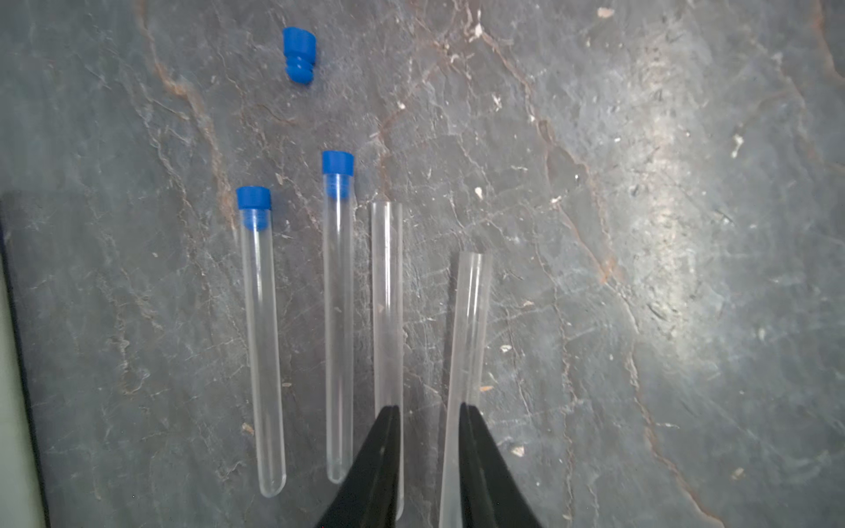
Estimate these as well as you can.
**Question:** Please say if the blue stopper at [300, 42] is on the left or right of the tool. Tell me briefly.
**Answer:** Left, that's it.

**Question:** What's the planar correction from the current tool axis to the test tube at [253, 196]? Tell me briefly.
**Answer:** 92 millimetres to the left and 44 millimetres up.

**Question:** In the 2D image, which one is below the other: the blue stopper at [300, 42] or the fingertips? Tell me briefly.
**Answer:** The fingertips appear below the blue stopper at [300, 42] in the 2D image.

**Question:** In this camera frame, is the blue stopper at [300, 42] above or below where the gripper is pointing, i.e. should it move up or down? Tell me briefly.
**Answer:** Up, toward the blue stopper at [300, 42].

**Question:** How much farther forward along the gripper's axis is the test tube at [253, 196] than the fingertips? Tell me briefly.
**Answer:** Close to 90 millimetres.

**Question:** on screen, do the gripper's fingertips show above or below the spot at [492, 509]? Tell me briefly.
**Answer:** The gripper's fingertips appear above the spot at [492, 509] in the frame.

